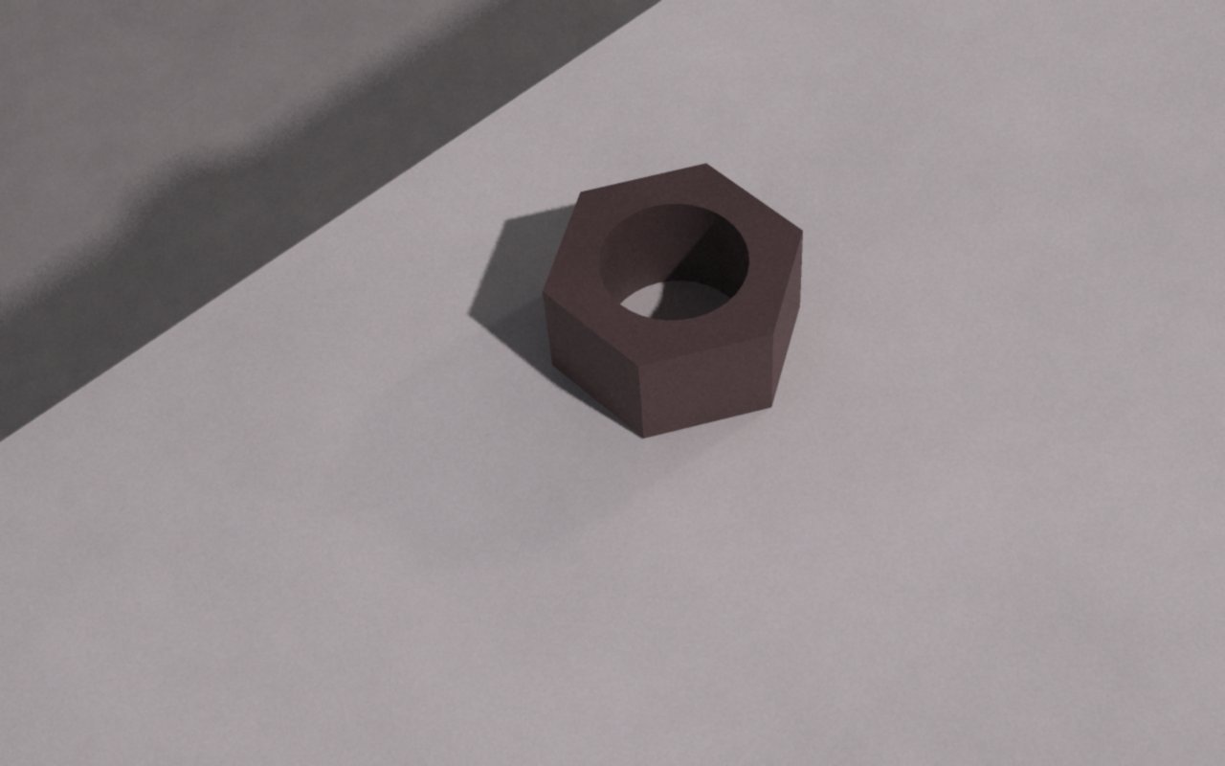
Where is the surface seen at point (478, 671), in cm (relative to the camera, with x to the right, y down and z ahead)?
(-2.1, 4.4, 29.7)

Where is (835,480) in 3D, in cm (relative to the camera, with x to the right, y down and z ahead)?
(3.6, 1.6, 31.4)

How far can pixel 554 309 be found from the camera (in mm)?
315

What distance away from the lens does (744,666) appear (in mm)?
295

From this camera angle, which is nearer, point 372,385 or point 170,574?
point 170,574

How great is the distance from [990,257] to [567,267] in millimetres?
77

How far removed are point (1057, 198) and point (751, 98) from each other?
0.06 meters

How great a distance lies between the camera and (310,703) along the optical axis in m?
0.29

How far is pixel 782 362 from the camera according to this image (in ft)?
1.07

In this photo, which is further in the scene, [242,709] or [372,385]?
[372,385]

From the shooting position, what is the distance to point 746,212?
0.32 meters

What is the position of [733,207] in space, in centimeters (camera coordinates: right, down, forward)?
(2.0, -2.9, 32.3)

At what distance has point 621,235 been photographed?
1.067 feet

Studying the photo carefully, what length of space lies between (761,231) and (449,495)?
0.221ft

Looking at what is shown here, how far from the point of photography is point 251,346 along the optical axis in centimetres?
33.7

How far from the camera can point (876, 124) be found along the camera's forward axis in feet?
1.18

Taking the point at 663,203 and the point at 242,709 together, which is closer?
the point at 242,709

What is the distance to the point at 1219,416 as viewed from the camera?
31.8 centimetres

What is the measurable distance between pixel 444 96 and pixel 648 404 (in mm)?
1197

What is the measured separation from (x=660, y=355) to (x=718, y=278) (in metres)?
0.04
